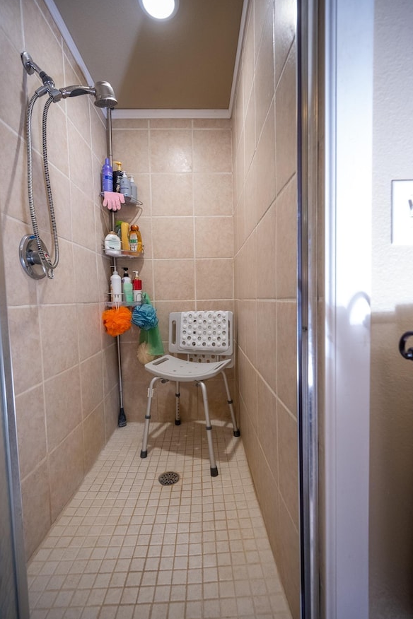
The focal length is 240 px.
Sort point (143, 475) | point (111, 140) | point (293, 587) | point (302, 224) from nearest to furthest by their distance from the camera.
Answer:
point (302, 224) → point (293, 587) → point (143, 475) → point (111, 140)

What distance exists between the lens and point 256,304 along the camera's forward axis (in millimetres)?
1018

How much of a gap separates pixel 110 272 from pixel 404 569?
180 cm

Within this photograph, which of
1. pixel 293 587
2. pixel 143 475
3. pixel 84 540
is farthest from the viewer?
pixel 143 475

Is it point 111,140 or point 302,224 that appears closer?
point 302,224

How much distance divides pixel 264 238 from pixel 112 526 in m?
1.24

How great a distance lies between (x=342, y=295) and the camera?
0.44 meters

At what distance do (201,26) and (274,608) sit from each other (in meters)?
2.20

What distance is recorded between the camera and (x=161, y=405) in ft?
5.77

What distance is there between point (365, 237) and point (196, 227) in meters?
1.45

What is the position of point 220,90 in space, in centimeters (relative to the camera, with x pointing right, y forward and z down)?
(9, 153, -135)

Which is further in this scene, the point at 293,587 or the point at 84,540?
the point at 84,540

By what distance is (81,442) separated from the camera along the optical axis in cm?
121

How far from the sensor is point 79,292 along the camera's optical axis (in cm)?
126

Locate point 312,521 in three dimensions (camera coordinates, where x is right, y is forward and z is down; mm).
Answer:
(208, 465, 415)

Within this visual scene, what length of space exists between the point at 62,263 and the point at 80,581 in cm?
116

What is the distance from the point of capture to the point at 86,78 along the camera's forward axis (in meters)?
1.42

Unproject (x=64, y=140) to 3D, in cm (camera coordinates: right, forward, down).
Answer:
(-66, 116, -79)

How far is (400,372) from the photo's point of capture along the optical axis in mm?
472

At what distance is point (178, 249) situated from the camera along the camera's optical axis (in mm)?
1762

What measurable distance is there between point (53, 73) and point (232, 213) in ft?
3.74

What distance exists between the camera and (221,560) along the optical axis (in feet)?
2.63

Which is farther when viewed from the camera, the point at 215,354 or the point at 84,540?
the point at 215,354
